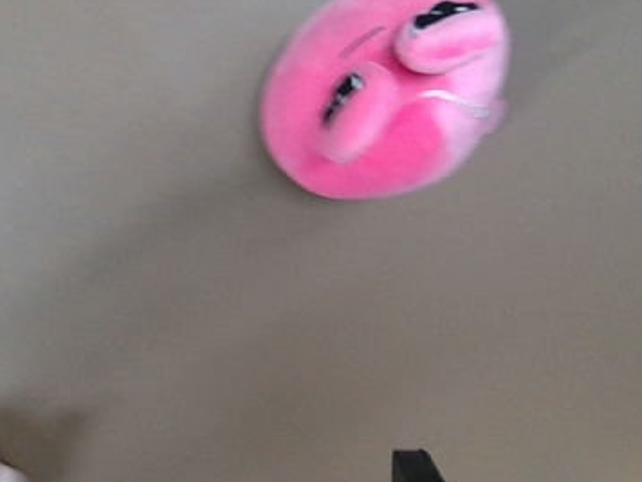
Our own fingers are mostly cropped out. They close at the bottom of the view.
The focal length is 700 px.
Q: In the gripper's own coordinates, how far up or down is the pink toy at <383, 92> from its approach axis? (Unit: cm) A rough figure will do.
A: Up: 10 centimetres.
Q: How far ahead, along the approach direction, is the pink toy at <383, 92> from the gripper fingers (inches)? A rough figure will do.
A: 12 inches.
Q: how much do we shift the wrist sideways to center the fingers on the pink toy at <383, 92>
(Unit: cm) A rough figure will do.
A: Right: 11 centimetres.
